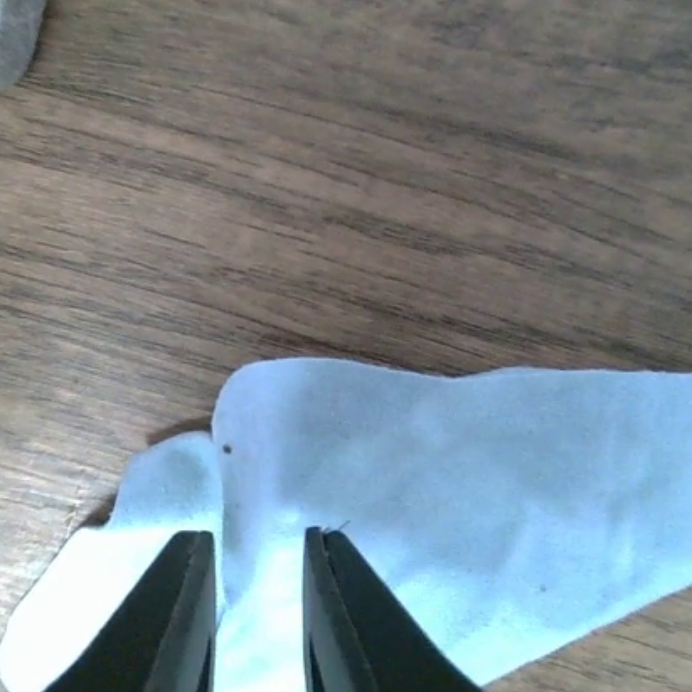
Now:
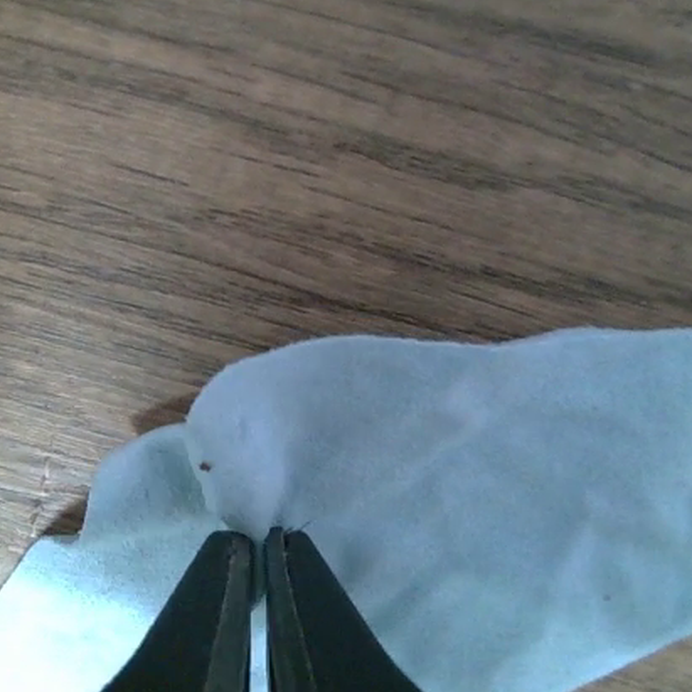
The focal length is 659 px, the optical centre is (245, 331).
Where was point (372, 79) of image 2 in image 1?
[354, 167]
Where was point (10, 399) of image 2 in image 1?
[53, 421]
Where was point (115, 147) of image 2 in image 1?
[146, 216]
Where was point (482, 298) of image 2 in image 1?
[443, 342]
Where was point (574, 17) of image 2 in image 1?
[513, 122]
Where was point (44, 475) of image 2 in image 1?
[79, 485]
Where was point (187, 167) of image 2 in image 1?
[205, 233]
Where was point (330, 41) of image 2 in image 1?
[321, 136]
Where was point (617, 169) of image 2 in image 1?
[549, 240]
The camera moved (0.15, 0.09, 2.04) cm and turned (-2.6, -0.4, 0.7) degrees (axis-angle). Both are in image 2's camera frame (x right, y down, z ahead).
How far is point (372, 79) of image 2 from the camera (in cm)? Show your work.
Same point in image 1: (354, 167)
Lens distortion: small
With the camera's turn undone = (354, 167) rotated by (2.6, 0.4, -0.7) degrees = (358, 133)
Disparity in y = 133 - 79 = 54 px
Pixels from centre = 133 - 331 = -198 px
Depth = (focal length * move down - pixels from centre * move ahead) / disparity = (659 * 0.09 - (-198) * 2.04) / 54 = (59.31 - (-403.92)) / 54 = 463.23 / 54 = 8.6 cm
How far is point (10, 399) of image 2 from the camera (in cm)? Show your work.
Same point in image 1: (53, 421)
Lens distortion: small
With the camera's turn undone = (53, 421) rotated by (2.6, 0.4, -0.7) degrees = (60, 393)
Disparity in x = 60 - 10 = 50 px
Pixels from centre = 60 - 245 = -185 px
Depth = (focal length * move right - pixels from centre * move ahead) / disparity = (659 * 0.15 - (-185) * 2.04) / 50 = (98.85 - (-377.4)) / 50 = 476.25 / 50 = 9.5 cm
